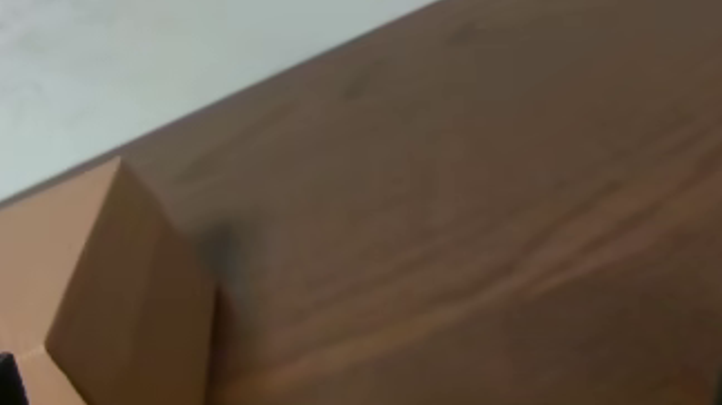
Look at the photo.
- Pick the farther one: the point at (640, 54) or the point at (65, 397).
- The point at (640, 54).
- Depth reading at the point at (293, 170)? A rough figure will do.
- 491 mm.
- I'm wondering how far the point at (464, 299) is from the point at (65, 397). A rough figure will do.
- 173 mm.
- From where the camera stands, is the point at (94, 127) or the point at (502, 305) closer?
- The point at (502, 305).
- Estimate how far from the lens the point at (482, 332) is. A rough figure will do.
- 320 mm.
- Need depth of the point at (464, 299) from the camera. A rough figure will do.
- 339 mm.
